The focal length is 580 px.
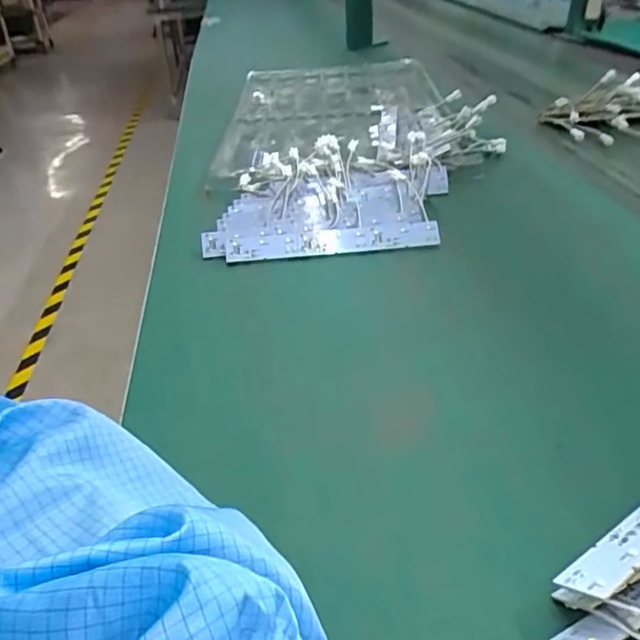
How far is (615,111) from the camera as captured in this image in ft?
2.623

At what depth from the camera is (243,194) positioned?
608mm

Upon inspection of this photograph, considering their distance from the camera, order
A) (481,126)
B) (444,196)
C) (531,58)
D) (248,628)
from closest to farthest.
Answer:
(248,628) < (444,196) < (481,126) < (531,58)

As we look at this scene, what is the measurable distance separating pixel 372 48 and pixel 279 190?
87.0 cm

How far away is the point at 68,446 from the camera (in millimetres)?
261

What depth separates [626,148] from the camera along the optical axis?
0.729 m

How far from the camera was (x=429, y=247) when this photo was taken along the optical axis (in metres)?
0.531

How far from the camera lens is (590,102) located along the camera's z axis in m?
0.797

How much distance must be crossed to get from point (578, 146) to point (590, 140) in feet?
0.073

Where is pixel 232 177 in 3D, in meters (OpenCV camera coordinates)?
(-0.100, -0.162, 0.656)

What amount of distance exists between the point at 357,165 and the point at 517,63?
99.2 cm

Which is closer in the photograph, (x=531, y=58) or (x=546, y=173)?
(x=546, y=173)

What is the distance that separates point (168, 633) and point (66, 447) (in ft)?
0.427

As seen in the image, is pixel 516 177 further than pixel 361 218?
Yes

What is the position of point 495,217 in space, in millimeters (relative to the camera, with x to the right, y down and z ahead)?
(176, -103, 578)

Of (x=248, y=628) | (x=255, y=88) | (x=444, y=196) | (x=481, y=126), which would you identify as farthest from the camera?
(x=255, y=88)

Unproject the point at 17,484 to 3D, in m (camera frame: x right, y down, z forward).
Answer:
(-0.121, 0.066, 0.230)

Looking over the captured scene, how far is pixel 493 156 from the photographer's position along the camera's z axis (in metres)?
0.698

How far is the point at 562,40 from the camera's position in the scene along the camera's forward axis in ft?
4.412

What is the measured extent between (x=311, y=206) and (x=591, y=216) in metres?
0.271

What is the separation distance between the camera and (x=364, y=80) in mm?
1061

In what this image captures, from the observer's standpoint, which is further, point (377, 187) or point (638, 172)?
point (638, 172)

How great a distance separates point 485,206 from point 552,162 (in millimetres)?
153
